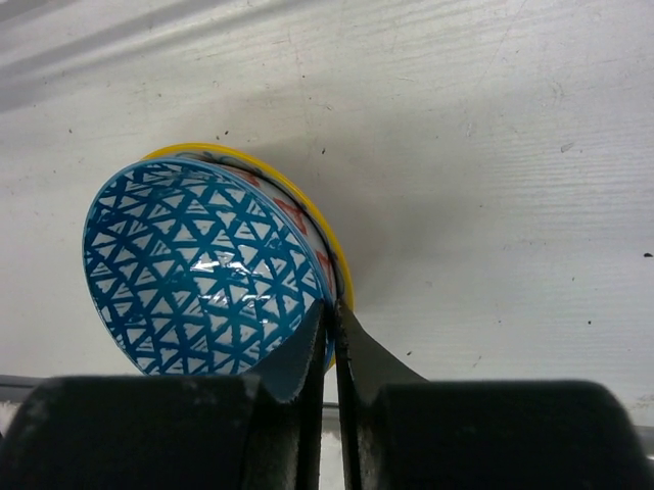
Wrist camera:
- Along the optical axis, what's the offset from the point at (454, 16) to the point at (557, 334)? Answer in cm. Reply in plain English.
- Roughly 3.9 cm farther from the camera.
- Along the optical axis, what's the offset from the point at (500, 34) to the point at (560, 372)? Answer in cm. Reply in plain English.
- Roughly 4.9 cm farther from the camera.
- I need to know if the blue triangle-patterned bowl at (194, 265) is closer than 50 cm to the camera. Write 1 for yes and 0 for no.
- 1
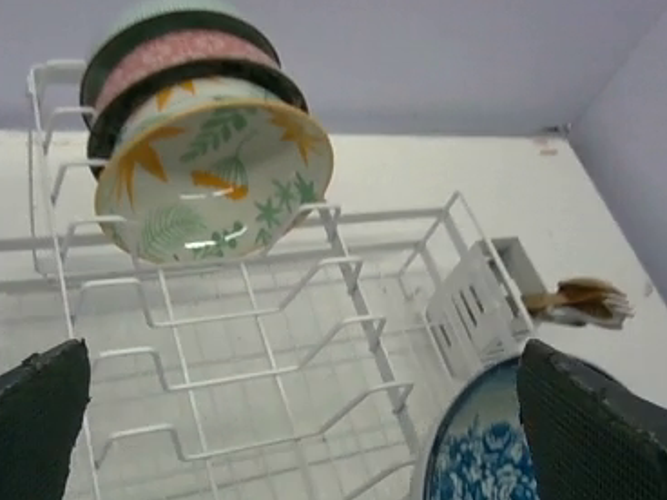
- Along the optical axis, what's the offset from the pink bowl at (180, 55) to the pale yellow floral bowl at (212, 182)? Answer in cm. Reply in plain English.
- Roughly 7.4 cm farther from the camera.
- Along the optical axis, what's the offset from the point at (109, 40) to the point at (606, 354)? Answer in cm. Reply in plain English.
- Roughly 40.7 cm farther from the camera.
- I need to know if the pale green bowl at (169, 8) is closer than 20 cm to the camera. Write 1 for yes and 0 for no.
- 0
